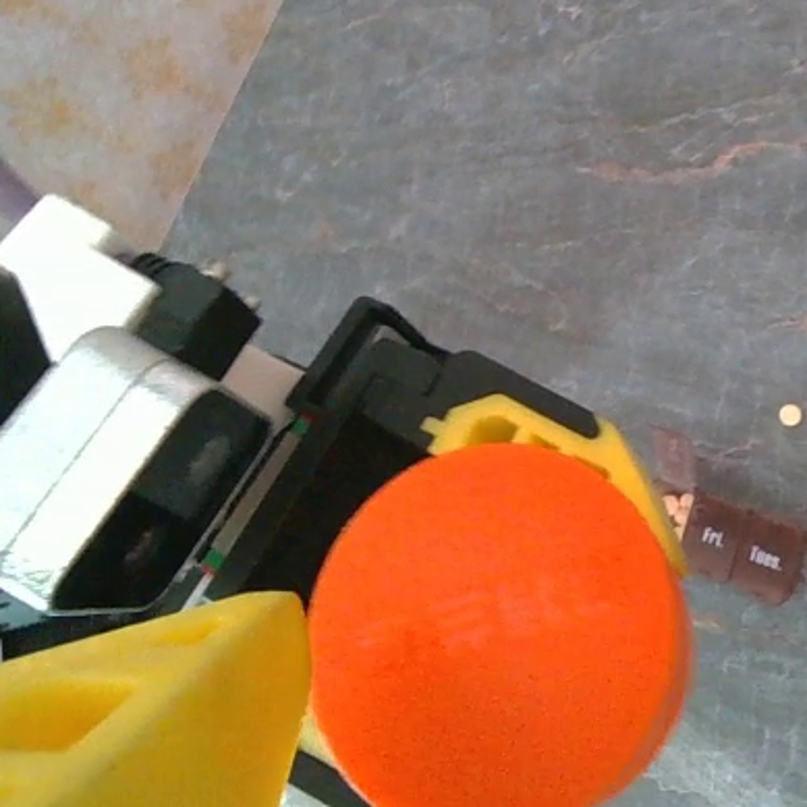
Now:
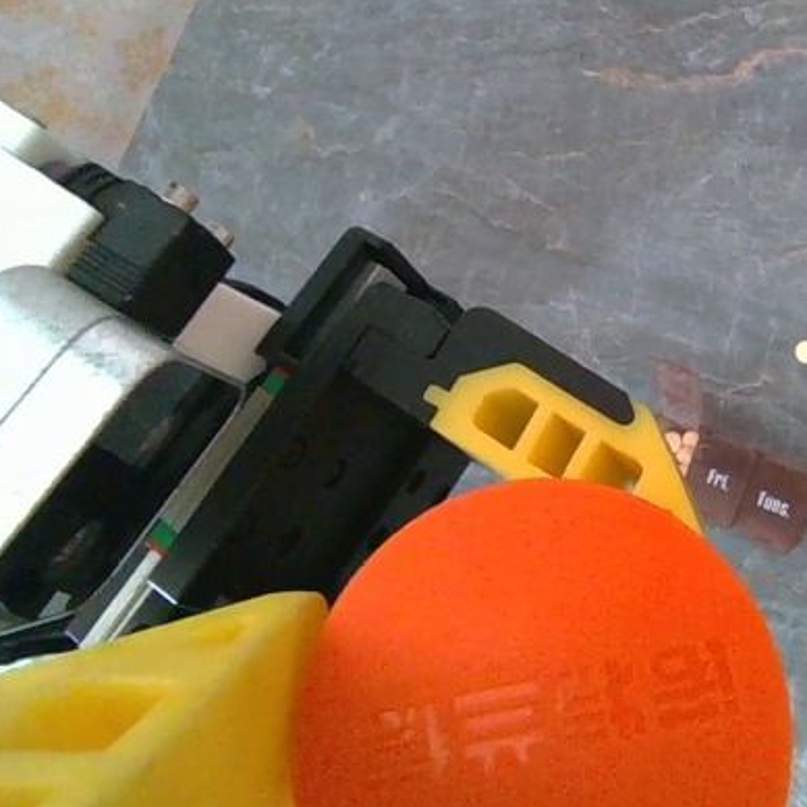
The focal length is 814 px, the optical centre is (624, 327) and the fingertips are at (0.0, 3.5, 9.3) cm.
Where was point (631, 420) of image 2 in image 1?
[597, 434]
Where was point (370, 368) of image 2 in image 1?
[377, 407]
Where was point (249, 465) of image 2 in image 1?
[282, 495]
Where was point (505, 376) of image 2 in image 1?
[489, 405]
